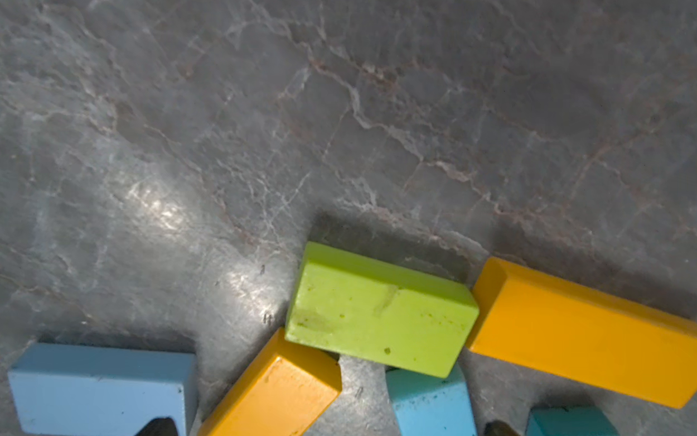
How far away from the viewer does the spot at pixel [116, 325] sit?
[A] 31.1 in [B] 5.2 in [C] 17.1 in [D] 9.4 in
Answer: B
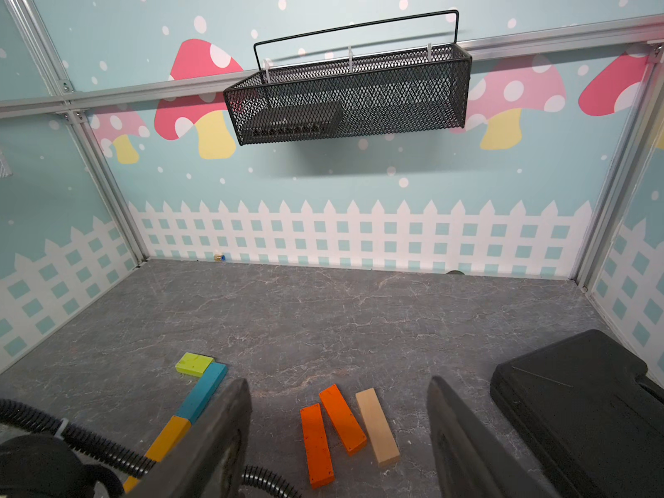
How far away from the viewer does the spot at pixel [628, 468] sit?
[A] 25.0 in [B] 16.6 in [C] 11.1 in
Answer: C
